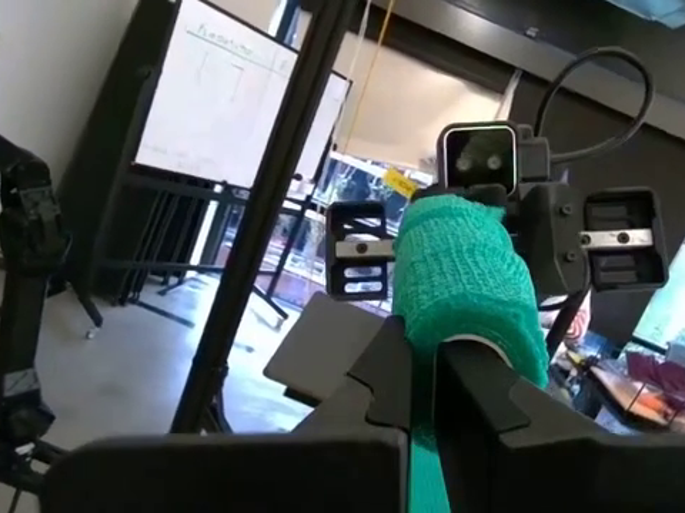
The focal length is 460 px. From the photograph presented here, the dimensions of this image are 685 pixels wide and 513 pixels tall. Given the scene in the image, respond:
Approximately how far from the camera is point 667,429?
6.270ft

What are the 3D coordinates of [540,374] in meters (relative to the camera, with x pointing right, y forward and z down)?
(0.038, 0.085, 0.022)

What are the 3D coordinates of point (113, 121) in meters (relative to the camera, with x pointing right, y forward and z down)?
(-1.268, 2.648, -0.751)

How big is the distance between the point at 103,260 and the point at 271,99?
143.6 cm

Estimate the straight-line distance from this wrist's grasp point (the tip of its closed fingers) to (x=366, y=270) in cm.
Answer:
14.2

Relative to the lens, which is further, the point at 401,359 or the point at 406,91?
the point at 406,91

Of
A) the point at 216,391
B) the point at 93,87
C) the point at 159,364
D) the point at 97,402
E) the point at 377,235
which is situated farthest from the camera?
the point at 93,87

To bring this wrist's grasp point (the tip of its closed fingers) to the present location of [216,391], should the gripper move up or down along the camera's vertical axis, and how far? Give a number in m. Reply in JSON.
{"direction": "down", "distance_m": 0.168}

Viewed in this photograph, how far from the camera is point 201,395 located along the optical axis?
64.3cm

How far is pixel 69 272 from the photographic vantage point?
2.74 meters

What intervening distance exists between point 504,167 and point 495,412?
0.23 m

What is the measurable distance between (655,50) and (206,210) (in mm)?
3217

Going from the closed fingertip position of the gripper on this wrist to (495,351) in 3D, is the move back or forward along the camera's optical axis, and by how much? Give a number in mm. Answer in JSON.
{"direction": "back", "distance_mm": 22}

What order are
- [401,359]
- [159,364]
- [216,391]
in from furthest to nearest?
[159,364] > [216,391] > [401,359]

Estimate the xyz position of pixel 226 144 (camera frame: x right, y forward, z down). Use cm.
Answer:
(-71.8, 293.1, -70.0)

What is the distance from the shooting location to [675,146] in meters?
2.99

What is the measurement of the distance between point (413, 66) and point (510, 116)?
2.526ft

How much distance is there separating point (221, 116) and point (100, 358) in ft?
4.93

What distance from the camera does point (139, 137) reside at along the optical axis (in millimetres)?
2469

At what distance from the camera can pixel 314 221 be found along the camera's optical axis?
3467 mm

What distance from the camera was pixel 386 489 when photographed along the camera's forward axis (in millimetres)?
35

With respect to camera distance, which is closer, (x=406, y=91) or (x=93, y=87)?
(x=93, y=87)

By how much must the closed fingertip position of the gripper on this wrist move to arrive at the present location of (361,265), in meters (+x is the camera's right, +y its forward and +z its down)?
(-0.008, 0.142, -0.014)

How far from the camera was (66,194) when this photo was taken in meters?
2.76

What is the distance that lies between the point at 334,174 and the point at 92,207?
62.64 inches

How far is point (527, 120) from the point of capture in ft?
10.22

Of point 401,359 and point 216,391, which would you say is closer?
point 401,359
